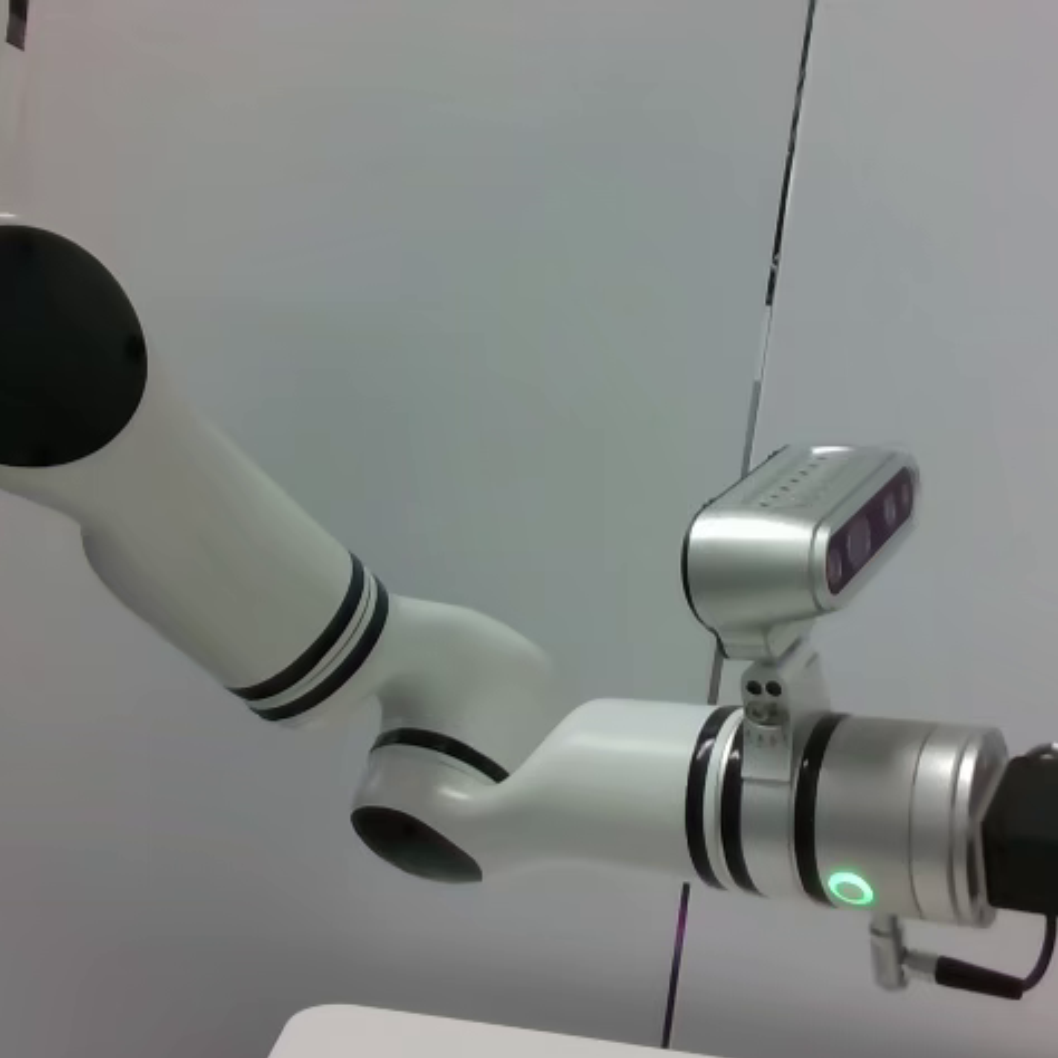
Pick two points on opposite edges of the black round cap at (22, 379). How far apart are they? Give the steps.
Actual span ~ 5.9 cm
Edges: (22, 226), (22, 465)
Span in the image = 465 - 226 = 239 px
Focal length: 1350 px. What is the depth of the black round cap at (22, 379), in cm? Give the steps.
Distance = focal length * actual span / span in the image = 1350 * 5.9 / 239 = 33.3 cm
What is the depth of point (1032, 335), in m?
0.67
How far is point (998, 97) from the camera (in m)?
0.66
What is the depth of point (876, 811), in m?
0.38
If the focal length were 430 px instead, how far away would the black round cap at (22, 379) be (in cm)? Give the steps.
Distance = focal length * actual span / span in the image = 430 * 5.9 / 239 = 10.6 cm
